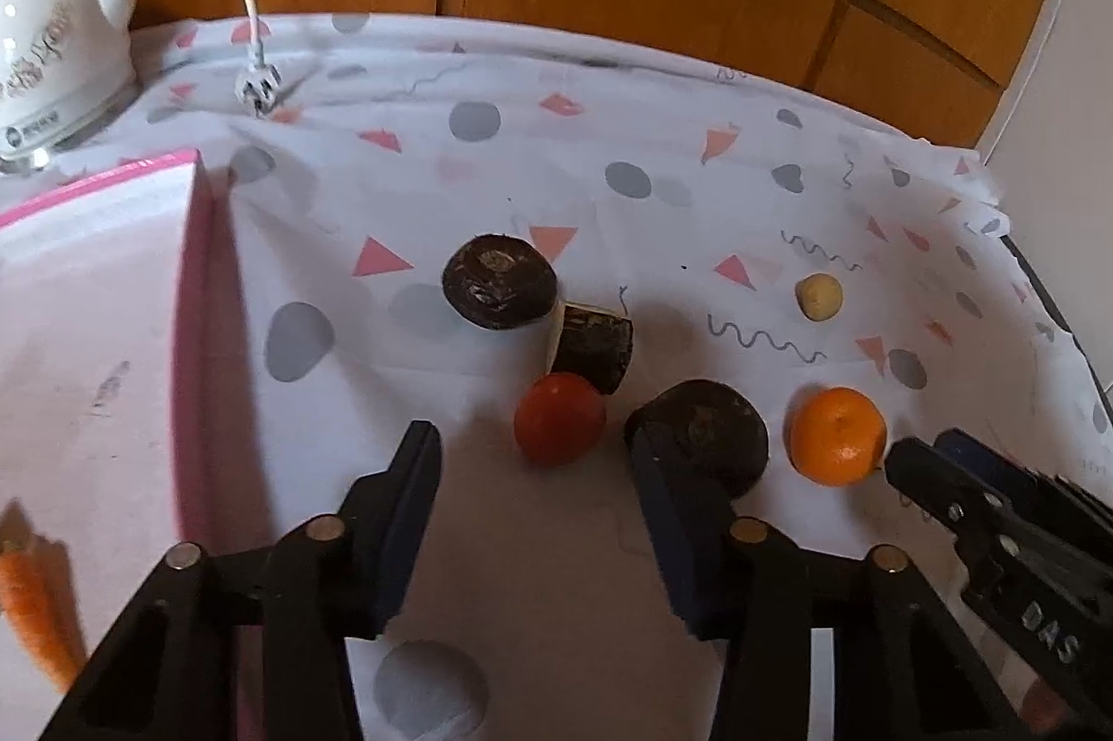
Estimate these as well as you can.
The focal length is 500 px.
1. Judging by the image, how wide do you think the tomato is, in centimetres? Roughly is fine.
3cm.
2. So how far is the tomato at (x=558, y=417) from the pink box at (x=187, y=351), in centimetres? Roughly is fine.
13cm.
